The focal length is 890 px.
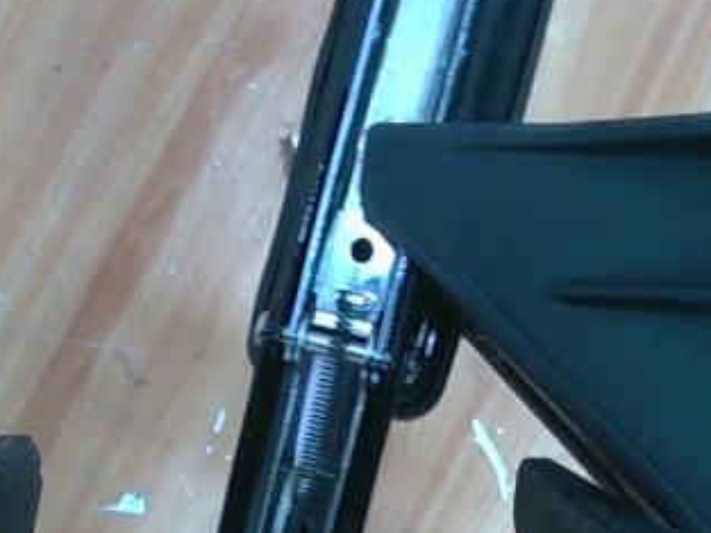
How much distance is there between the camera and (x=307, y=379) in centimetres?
14.0

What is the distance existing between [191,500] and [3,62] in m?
0.157

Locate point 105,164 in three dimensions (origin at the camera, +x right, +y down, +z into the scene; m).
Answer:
(-0.083, -0.034, 0.292)

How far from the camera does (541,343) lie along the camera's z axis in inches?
4.93

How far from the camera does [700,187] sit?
125mm

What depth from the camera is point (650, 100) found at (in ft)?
1.212

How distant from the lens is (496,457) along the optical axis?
33.9cm

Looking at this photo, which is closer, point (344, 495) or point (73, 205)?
point (344, 495)

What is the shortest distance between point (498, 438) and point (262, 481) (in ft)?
0.699

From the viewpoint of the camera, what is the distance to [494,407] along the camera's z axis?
339 millimetres

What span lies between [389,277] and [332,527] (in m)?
0.041

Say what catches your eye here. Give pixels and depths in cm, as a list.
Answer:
- stapler (421, 30): 14.6 cm

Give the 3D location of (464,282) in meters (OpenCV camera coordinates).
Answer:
(0.015, 0.003, 0.129)

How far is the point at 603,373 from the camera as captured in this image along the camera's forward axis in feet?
0.403

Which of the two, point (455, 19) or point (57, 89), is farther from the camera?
point (57, 89)

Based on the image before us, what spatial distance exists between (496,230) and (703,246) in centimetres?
2.7

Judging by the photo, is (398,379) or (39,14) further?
(39,14)

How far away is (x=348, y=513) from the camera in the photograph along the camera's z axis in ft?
0.463
